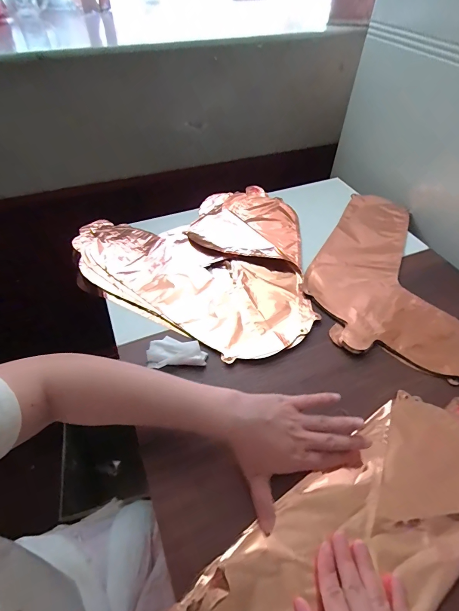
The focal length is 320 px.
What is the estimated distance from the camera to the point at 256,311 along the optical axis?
49.4cm

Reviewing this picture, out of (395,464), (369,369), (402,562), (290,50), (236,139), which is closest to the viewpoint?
(402,562)

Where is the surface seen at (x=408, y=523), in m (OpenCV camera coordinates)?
(0.171, 0.208, 0.319)

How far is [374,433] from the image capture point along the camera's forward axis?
1.244 ft

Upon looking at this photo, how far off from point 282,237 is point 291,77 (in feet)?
1.911

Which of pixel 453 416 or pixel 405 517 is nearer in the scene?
pixel 405 517

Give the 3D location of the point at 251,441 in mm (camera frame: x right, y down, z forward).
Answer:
(21, 132, 320)

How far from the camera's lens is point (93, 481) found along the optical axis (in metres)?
1.031

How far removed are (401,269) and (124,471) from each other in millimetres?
1016

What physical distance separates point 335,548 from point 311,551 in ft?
0.074

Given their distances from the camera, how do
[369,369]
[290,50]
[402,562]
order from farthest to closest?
1. [290,50]
2. [369,369]
3. [402,562]

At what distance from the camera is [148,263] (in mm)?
555

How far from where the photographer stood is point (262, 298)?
509 millimetres

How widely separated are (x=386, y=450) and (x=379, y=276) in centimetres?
29.1

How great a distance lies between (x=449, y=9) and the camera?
3.133ft

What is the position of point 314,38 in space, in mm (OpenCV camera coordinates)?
(217, -686, 822)

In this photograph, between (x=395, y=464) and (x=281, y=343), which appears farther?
(x=281, y=343)

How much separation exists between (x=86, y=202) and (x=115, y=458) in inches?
31.64

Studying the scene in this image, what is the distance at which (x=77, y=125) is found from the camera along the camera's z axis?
25.98 inches

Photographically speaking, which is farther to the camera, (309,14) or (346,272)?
(309,14)

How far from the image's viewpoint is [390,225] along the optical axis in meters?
0.647

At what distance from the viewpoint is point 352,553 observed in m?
0.302

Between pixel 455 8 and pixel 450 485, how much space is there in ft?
4.232
